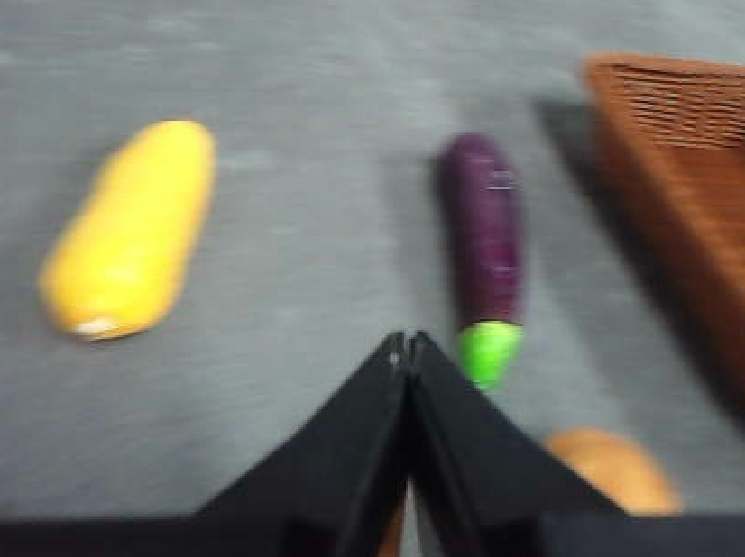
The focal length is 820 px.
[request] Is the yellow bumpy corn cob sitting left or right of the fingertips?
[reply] Left.
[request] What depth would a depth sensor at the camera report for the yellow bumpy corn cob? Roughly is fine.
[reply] About 32 centimetres.
